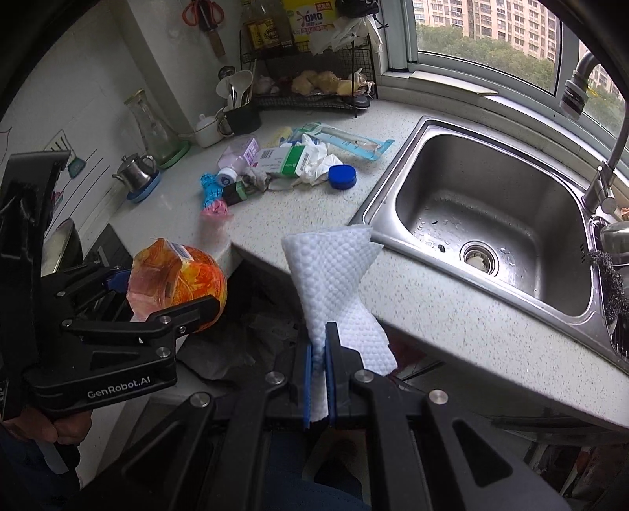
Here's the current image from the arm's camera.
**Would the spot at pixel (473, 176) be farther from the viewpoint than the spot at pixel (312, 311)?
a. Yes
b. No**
a

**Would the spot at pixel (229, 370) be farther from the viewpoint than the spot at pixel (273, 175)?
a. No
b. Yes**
b

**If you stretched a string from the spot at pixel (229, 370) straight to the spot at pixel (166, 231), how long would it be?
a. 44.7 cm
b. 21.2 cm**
a

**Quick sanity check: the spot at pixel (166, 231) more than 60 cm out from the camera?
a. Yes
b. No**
b

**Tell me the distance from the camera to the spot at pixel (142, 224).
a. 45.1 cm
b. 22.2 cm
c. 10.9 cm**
a

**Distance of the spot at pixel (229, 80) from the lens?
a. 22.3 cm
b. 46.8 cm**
b

